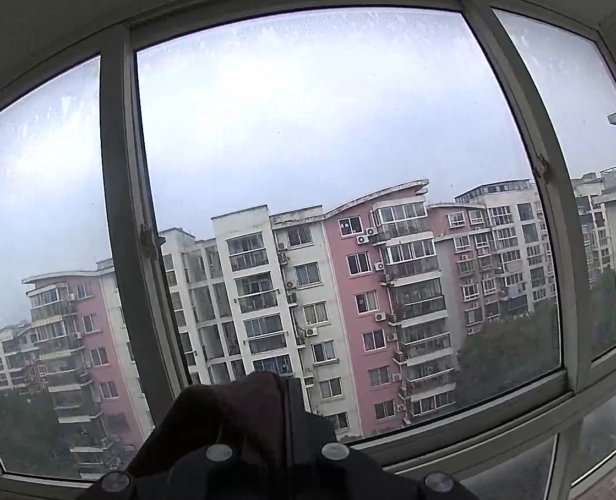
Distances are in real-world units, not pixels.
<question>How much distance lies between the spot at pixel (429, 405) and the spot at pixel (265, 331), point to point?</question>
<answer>roughly 36.4 centimetres</answer>
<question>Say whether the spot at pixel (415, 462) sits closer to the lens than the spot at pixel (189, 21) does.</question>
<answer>yep</answer>
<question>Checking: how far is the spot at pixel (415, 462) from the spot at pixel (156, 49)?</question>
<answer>roughly 102.2 centimetres</answer>
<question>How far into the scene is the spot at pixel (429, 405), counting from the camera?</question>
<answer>roughly 59.8 centimetres</answer>
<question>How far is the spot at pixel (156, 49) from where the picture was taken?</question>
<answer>roughly 61.1 centimetres</answer>
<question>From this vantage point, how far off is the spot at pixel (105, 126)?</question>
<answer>roughly 55.8 centimetres</answer>
